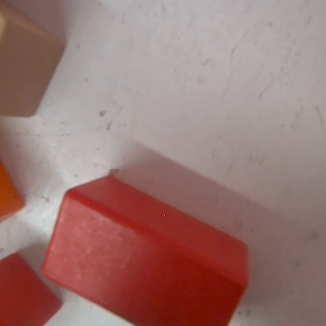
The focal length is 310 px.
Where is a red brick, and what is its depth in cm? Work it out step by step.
Pixel: (142, 265)
Edge pixels: (57, 217), (235, 308)
Size in pixels = sqrt((235 - 57)^2 + (308 - 217)^2) = 200 px
Real size: about 5.8 cm
Depth = focal length * real size / size in pixels = 310 * 5.8 / 200 = 9.0 cm
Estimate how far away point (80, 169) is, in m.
0.120
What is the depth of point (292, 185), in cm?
11.0
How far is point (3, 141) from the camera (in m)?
0.123
